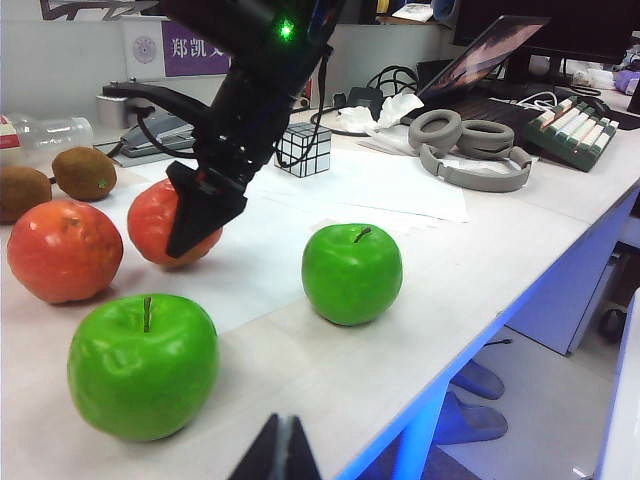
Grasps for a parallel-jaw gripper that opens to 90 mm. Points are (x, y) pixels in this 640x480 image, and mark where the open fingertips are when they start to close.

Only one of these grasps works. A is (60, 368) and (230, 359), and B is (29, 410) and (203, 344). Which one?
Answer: A

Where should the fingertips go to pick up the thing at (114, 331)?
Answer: [[56, 386], [229, 346]]

